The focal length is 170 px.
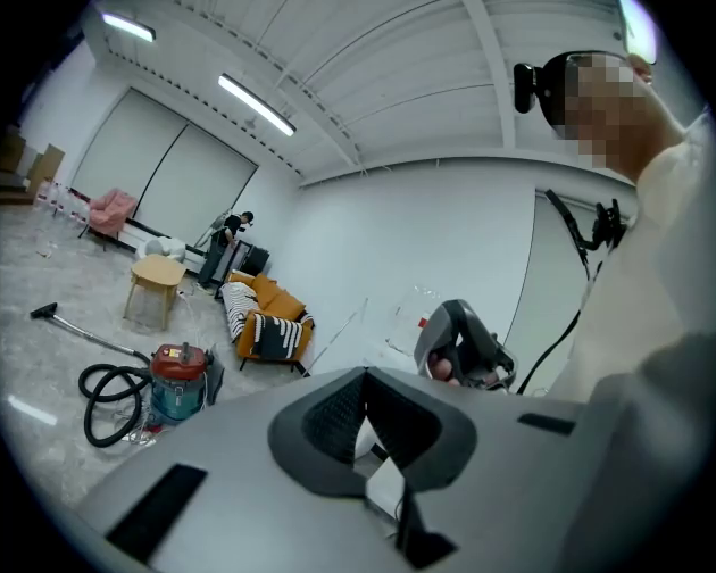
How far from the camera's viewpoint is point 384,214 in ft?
5.795

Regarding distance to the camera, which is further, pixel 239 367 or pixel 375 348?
pixel 239 367

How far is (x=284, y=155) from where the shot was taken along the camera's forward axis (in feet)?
9.107

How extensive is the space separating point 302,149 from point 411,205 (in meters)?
2.320

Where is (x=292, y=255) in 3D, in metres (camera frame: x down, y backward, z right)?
(-0.517, -2.730, -1.081)

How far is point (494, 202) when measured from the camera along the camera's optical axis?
108.7 cm

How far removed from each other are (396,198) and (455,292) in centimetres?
122.2

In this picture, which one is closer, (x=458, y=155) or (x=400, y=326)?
(x=400, y=326)

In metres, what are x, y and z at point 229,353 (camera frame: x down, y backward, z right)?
(0.673, -1.448, -1.301)

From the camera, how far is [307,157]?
103.56 inches

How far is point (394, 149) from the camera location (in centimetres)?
178.8

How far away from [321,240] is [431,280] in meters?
1.637

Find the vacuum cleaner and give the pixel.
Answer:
(177, 378)

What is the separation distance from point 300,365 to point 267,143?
12.789ft

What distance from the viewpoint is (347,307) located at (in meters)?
1.673

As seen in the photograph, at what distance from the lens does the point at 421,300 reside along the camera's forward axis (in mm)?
1045

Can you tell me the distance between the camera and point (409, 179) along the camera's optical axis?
171.1 centimetres

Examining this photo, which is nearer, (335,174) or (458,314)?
(458,314)
